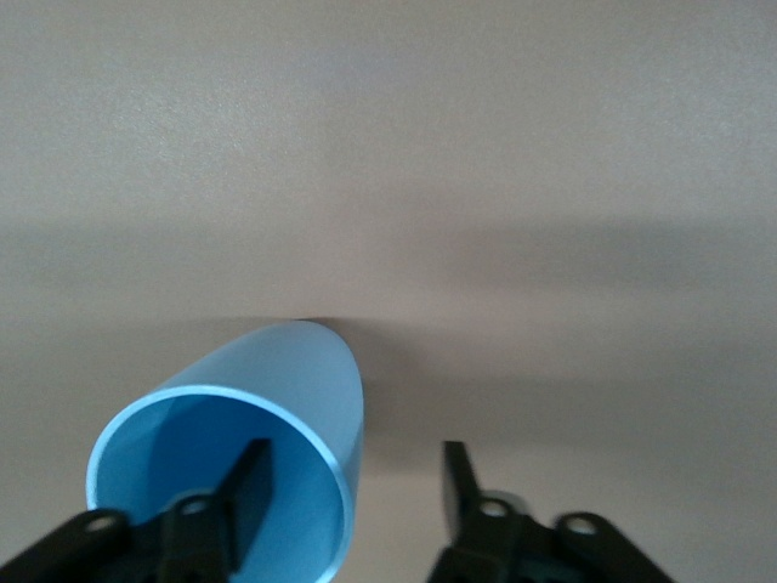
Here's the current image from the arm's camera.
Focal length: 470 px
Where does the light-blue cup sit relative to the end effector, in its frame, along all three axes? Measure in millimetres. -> It needs 21 millimetres to the left, 35 millimetres up and 20 millimetres back.
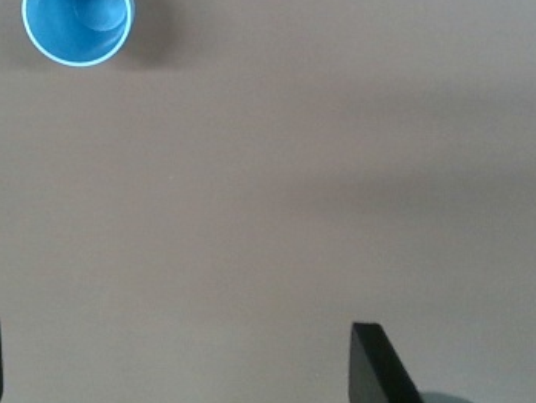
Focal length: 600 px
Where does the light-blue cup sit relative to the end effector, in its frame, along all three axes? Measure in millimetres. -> It needs 112 millimetres to the left, 118 millimetres up and 384 millimetres forward.
